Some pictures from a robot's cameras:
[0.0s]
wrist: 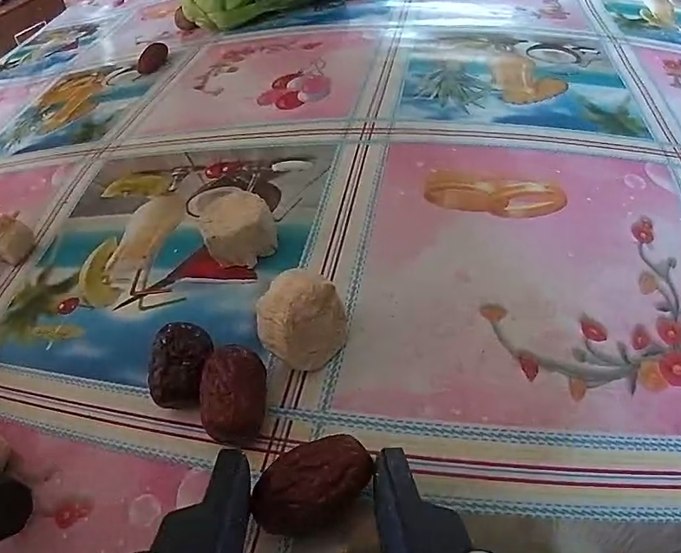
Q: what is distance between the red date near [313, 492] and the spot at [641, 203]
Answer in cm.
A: Looks like 16.3 cm.
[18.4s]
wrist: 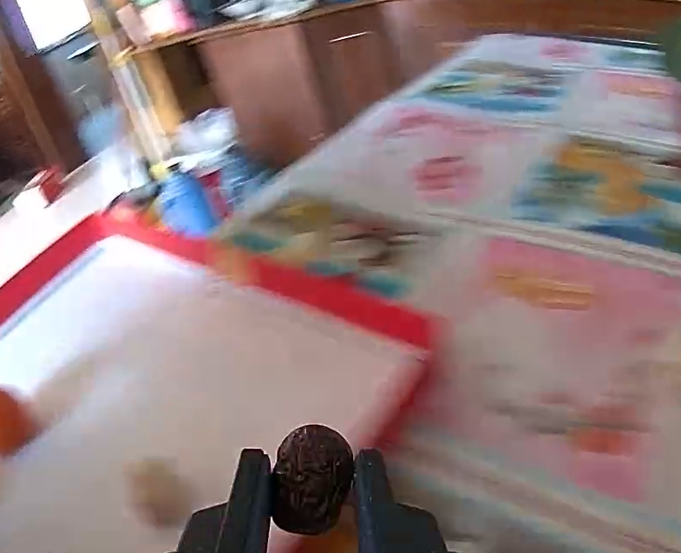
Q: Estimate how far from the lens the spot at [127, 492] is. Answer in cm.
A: The spot at [127, 492] sits about 19.8 cm away.
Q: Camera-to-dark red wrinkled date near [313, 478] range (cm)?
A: Depth: 11.1 cm.
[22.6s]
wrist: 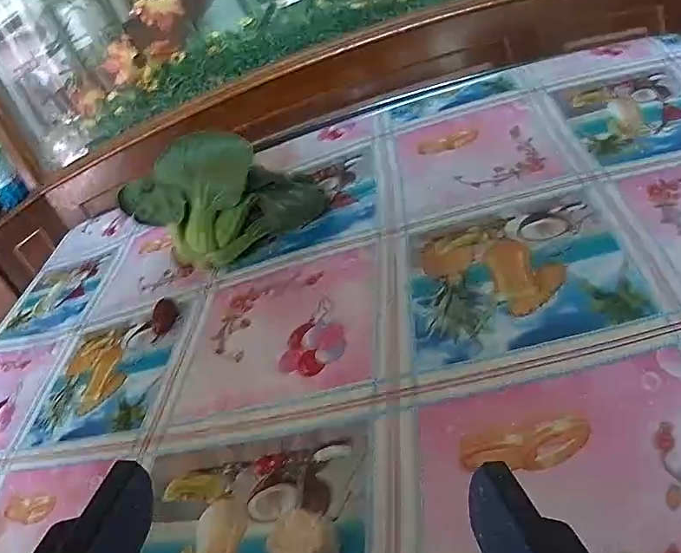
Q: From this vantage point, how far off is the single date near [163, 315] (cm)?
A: 37.6 cm from the camera.
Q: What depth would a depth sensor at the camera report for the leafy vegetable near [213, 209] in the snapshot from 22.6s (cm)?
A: The camera is 39.6 cm from the leafy vegetable near [213, 209] in the snapshot from 22.6s.
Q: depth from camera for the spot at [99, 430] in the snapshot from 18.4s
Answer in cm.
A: Approximately 22.7 cm.
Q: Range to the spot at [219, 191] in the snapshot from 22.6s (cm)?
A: Approximately 38.6 cm.
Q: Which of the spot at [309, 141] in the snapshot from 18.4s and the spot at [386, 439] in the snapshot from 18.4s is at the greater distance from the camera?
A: Farther: the spot at [309, 141] in the snapshot from 18.4s
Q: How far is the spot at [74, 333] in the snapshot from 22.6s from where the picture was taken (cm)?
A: It's about 43.4 cm away.
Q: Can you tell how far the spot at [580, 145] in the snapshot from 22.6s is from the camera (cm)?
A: It's about 36.8 cm away.
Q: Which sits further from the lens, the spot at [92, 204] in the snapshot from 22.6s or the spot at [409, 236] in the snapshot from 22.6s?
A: That would be the spot at [92, 204] in the snapshot from 22.6s.
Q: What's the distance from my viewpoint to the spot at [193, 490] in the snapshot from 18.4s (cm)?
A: That's 19.5 cm.
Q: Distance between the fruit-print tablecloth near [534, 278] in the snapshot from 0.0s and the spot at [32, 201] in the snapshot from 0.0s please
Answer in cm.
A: approx 24.2 cm
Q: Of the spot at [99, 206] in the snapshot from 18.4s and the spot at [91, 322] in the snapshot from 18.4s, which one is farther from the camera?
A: The spot at [99, 206] in the snapshot from 18.4s.
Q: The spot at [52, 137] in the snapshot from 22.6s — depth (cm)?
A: The camera is 132.2 cm from the spot at [52, 137] in the snapshot from 22.6s.
